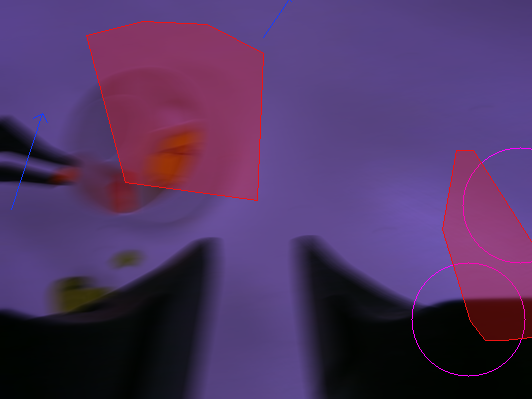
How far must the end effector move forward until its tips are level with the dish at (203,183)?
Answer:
13.1 centimetres
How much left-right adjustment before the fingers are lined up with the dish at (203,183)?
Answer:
Left: 5.4 centimetres
